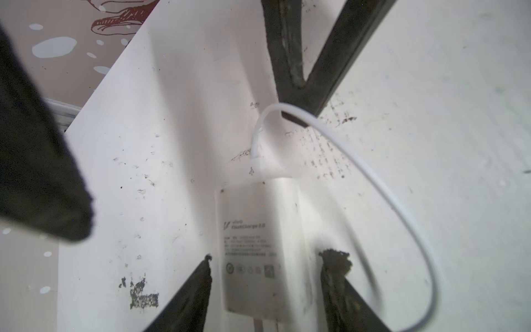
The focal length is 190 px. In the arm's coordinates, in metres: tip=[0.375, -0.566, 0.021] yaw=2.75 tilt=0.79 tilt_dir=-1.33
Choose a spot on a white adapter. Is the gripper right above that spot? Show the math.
White adapter: pixel (266, 284)
Spot straight below the gripper: (262, 270)
Error right in the image ~ 0.006 m
Error up in the image ~ -0.002 m
Image right, in the arm's axes = (cos(yaw), sin(yaw)) = (cos(2.75), sin(2.75)) = (-0.924, 0.382)
Image up, in the arm's axes = (-sin(yaw), cos(yaw)) = (-0.382, -0.924)
Move = error right * image right + error up * image up = 0.006 * (-0.924, 0.382) + (-0.002) * (-0.382, -0.924) = (-0.005, 0.004) m
Goal = tip + move = (0.375, -0.566) + (-0.005, 0.004) = (0.370, -0.562) m
Length of the move = sqrt((-0.005)**2 + 0.004**2) = 0.006 m
Lined up (within 0.02 m)? 0.006 < 0.02, so yes
